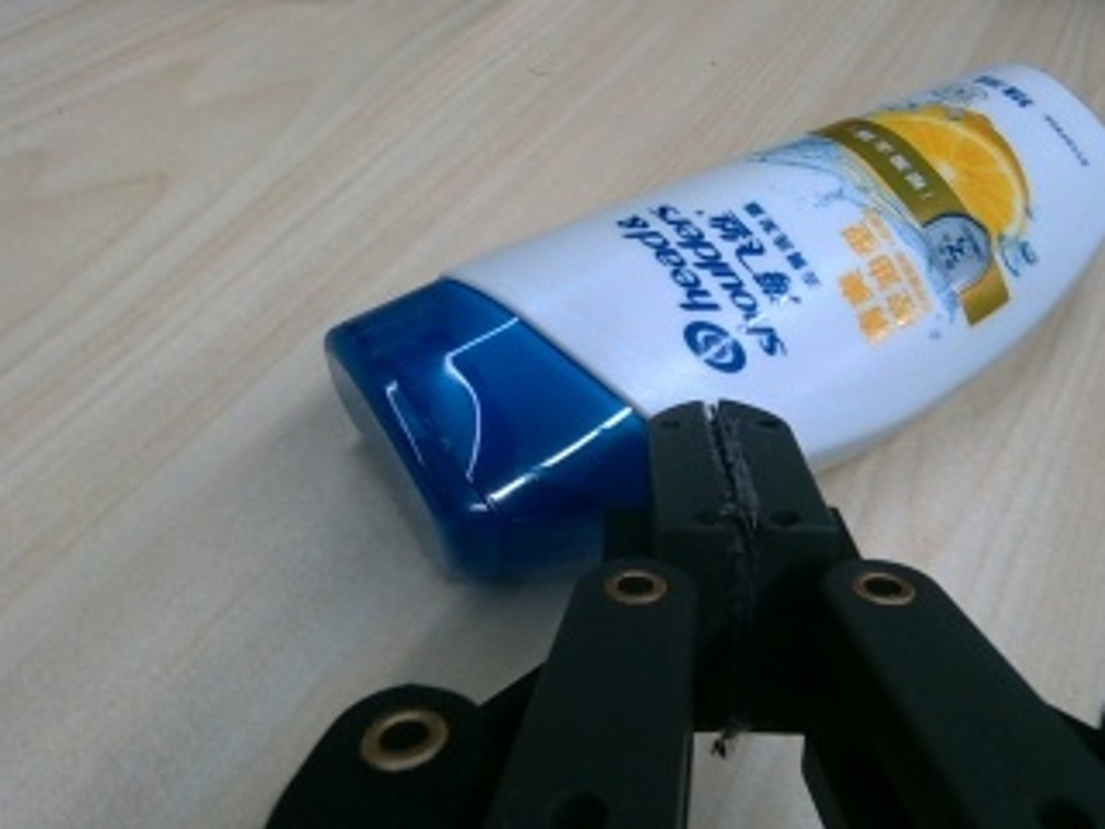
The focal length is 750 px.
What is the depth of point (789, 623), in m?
0.078
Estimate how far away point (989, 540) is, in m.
0.149
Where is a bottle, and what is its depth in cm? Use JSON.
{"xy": [806, 284], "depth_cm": 12.9}
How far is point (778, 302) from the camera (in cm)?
12.6
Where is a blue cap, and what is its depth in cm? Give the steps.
Location: (509, 440)
Edges: (425, 288), (575, 556)
Span in the image = √((575 - 425)² + (556 - 288)²) = 307 px
Real span ≈ 4.2 cm
Depth = focal length × real span / span in the image = 750 × 4.2 / 307 = 10.3 cm
